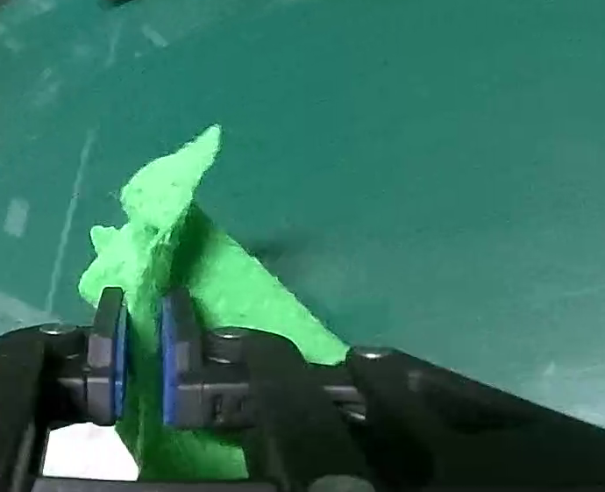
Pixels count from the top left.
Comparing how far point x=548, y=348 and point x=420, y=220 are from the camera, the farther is point x=420, y=220.
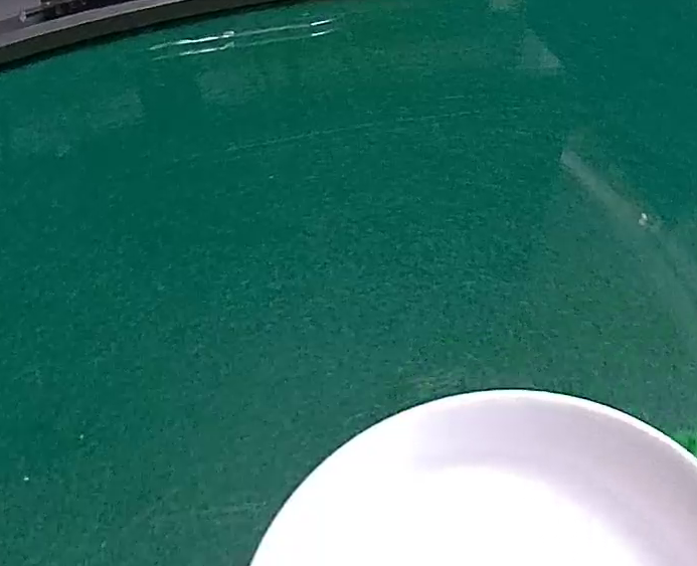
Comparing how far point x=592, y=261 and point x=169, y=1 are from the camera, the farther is point x=169, y=1.
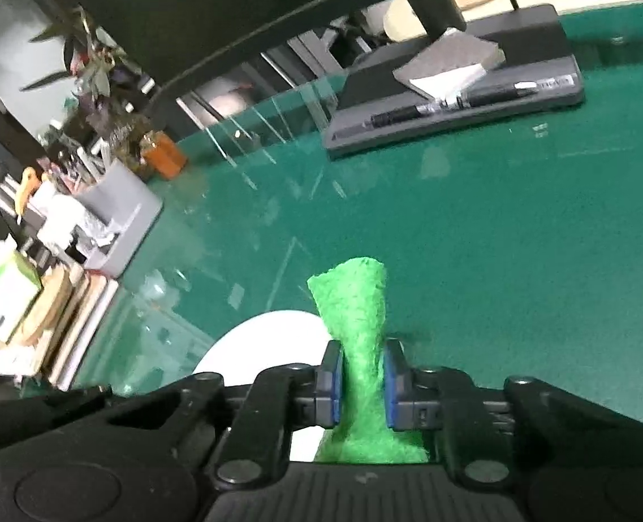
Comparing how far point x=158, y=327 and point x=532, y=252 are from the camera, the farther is point x=158, y=327.
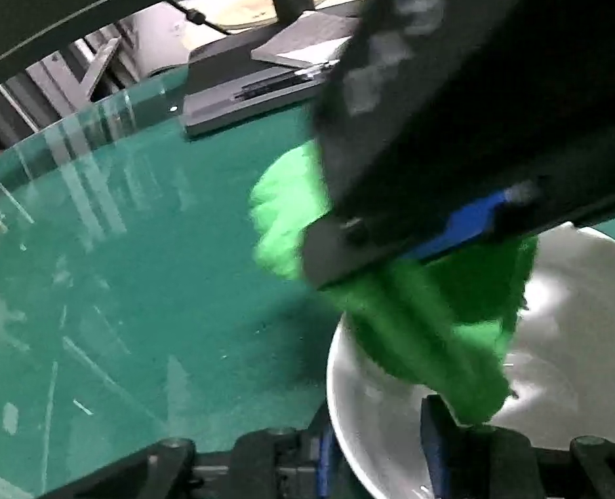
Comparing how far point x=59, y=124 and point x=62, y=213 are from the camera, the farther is point x=59, y=124.
